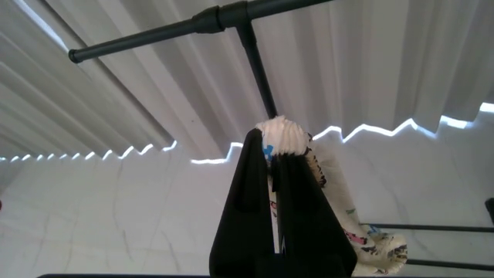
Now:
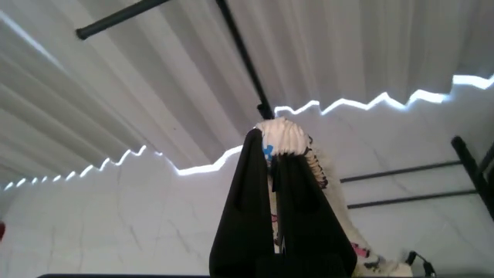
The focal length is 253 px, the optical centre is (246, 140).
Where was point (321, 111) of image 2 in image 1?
[342, 139]
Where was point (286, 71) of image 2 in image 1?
[310, 91]
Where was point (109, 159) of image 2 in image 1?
[112, 151]
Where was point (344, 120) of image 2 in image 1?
[365, 154]
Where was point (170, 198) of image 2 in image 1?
[167, 206]
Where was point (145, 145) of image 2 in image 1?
[150, 144]
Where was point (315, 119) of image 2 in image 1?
[334, 147]
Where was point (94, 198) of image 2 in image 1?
[91, 191]
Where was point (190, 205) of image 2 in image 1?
[186, 218]
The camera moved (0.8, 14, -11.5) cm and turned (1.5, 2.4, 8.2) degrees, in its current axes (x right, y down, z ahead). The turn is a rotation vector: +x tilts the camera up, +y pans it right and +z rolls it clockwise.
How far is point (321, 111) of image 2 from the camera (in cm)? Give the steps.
Match in image 1: (342, 139)
Lens distortion: small
With the camera's turn undone = (342, 139) rotated by (-1.5, -2.4, -8.2) degrees = (329, 133)
Shift in y = 133 - 111 = 22 px
Pixels from centre = 133 - 140 = -7 px
Depth = (focal length * move down - pixels from centre * move ahead) / shift = (253 * 14 - (-7) * (-11.5)) / 22 = (3542 - 80.5) / 22 = 3461.5 / 22 = 157.3 cm
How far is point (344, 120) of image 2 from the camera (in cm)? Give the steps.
Match in image 1: (365, 154)
Lens distortion: small
With the camera's turn undone = (365, 154) rotated by (-1.5, -2.4, -8.2) degrees = (354, 144)
Shift in y = 144 - 120 = 24 px
Pixels from centre = 144 - 140 = 4 px
Depth = (focal length * move down - pixels from centre * move ahead) / shift = (253 * 14 - 4 * (-11.5)) / 24 = (3542 - (-46)) / 24 = 3588 / 24 = 149.5 cm
